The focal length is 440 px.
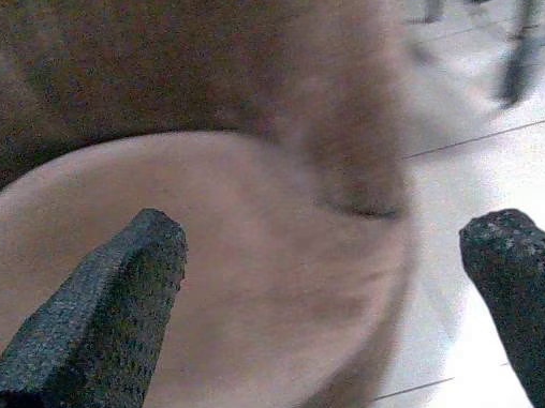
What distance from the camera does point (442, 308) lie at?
2.701ft

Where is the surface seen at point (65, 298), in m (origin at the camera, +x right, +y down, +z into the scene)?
(-0.032, 0.015, 0.068)

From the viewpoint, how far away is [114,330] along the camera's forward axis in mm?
68

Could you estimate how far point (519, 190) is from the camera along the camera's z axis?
0.961 meters

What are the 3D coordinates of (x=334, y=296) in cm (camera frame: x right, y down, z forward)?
(6.8, 10.1, 47.6)

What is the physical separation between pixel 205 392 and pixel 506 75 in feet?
3.586

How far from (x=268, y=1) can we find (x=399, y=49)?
0.170 metres

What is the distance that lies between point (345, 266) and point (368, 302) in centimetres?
4.8

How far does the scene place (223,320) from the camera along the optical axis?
46.2 centimetres

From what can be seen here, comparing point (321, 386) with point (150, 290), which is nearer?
point (150, 290)

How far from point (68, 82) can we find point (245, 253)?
43.9cm

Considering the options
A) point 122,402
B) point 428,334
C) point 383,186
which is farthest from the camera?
point 428,334

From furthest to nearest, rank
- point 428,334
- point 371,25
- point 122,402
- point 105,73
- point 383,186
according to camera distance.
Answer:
point 428,334 → point 105,73 → point 383,186 → point 371,25 → point 122,402

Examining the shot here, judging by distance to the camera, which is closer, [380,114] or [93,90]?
[380,114]

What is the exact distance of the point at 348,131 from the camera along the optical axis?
1.487 ft

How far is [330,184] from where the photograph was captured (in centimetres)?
52.1

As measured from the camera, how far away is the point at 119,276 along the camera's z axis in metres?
0.072

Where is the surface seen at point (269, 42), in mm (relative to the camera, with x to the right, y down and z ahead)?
(-3, -191, 512)

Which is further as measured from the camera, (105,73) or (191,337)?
(105,73)

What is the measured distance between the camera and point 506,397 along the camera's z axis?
0.696 m

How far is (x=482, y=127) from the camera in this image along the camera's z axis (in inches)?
44.33

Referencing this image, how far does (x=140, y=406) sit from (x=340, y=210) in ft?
1.603

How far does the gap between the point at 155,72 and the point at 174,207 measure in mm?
239
